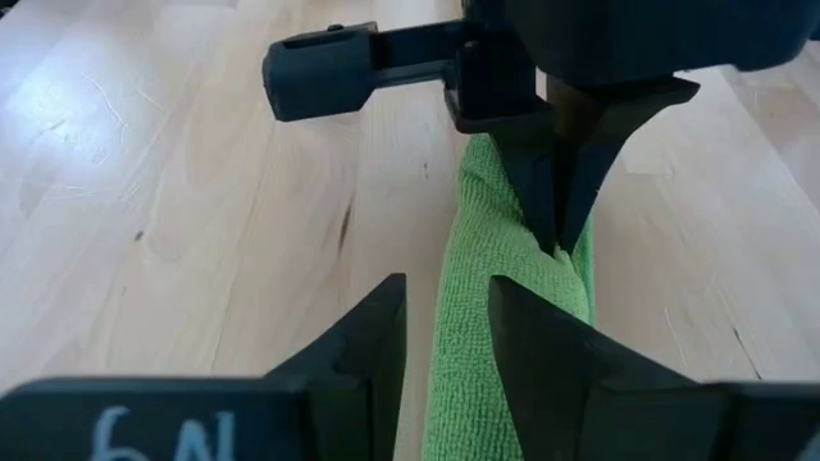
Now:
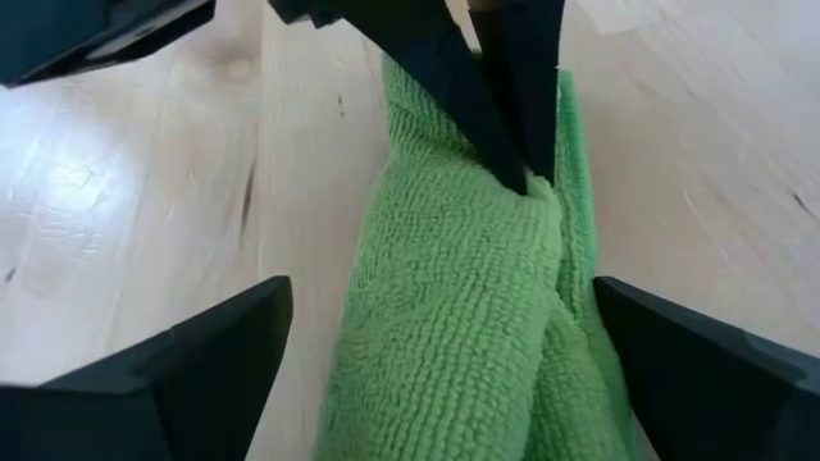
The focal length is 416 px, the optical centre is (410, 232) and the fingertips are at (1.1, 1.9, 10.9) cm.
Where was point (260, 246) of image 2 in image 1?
[353, 267]
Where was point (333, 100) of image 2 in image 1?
[420, 163]
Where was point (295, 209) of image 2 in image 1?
[382, 244]
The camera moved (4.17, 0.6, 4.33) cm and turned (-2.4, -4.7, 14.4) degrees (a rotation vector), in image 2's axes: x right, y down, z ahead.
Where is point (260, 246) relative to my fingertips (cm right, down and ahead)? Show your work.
Match in image 1: (353, 267)
Lens distortion: small
Without the rotation = (353, 267) rotated by (2.4, 4.7, -14.4) degrees = (395, 258)
Parallax in x = 395 - 260 = 135 px
Pixels from centre = 395 - 410 = -15 px
Depth = (focal length * move right - pixels from centre * move ahead) / parallax = (416 * 4.17 - (-15) * 4.33) / 135 = (1734.72 - (-64.95)) / 135 = 1799.67 / 135 = 13.3 cm
Right of the camera = (x - centre x) * depth / focal length = (260 - 410) * 13.3 / 416 = -4.8 cm
Down from the camera = (y - centre y) * depth / focal length = (246 - 232) * 13.3 / 416 = 0.4 cm
From the fingertips = (right, down, depth) - fingertips = (-4.8, 0.4, 13.3) - (1.1, 1.9, 10.9) = (-5.9, -1.5, 2.4) cm
Is that point where the fingertips would close? no
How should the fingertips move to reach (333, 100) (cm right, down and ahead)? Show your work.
Match in image 1: (420, 163)
Lens distortion: small
Without the rotation = (420, 163) rotated by (2.4, 4.7, -14.4) degrees = (434, 140)
Parallax in x = 434 - 333 = 101 px
Pixels from centre = 434 - 410 = 24 px
Depth = (focal length * move right - pixels from centre * move ahead) / parallax = (416 * 4.17 - 24 * 4.33) / 101 = (1734.72 - 103.92) / 101 = 1630.8 / 101 = 16.1 cm
Right of the camera = (x - centre x) * depth / focal length = (333 - 410) * 16.1 / 416 = -3.0 cm
Down from the camera = (y - centre y) * depth / focal length = (100 - 232) * 16.1 / 416 = -5.1 cm
From the fingertips = (right, down, depth) - fingertips = (-3.0, -5.1, 16.1) - (1.1, 1.9, 10.9) = (-4.1, -7.0, 5.2) cm
Is that point where the fingertips would close? no
